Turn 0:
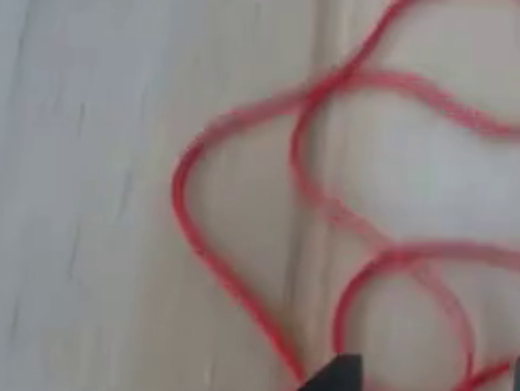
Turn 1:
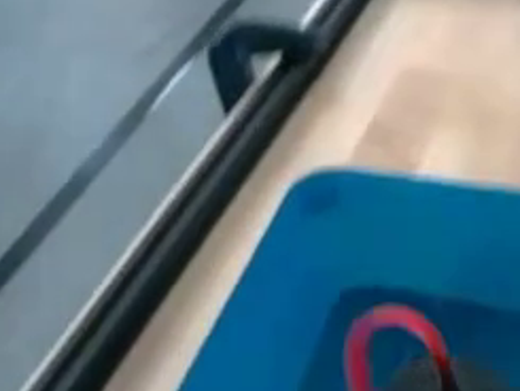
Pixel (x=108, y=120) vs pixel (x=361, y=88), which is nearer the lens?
pixel (x=361, y=88)
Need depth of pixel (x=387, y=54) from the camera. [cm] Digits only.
47.1
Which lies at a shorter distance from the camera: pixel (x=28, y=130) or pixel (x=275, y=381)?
pixel (x=275, y=381)
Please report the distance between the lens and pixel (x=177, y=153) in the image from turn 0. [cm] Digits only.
14.4
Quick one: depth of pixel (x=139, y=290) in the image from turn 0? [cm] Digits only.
14.2
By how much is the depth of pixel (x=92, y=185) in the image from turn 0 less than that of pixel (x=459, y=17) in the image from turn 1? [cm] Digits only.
33.4
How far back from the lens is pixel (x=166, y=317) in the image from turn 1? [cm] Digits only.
35.6
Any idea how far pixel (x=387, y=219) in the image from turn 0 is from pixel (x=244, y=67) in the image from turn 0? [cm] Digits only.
4.2
